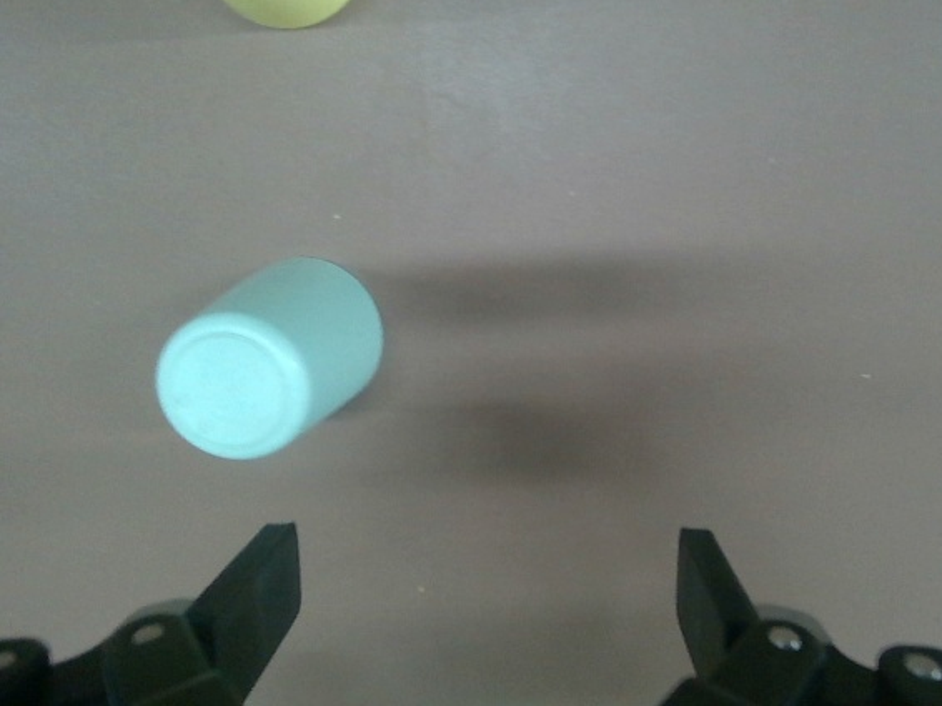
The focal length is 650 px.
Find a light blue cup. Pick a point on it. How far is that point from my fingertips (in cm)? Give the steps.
Where the fingertips would meet: pixel (494, 543), depth ≈ 16.4 cm
Light blue cup: pixel (287, 347), depth ≈ 23.0 cm
Forward = object depth - fingertip depth = 23.0 - 16.4 = 6.6 cm
Right of the fingertips ≈ -7.9 cm
Down from the fingertips ≈ -4.6 cm
Straight-line distance = √(forward² + right² + down²) = √(6.6² + (-7.9)² + (-4.6)²) = 11.3 cm
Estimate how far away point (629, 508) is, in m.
0.33
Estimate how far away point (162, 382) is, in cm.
23.1
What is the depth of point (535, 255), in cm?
30.5
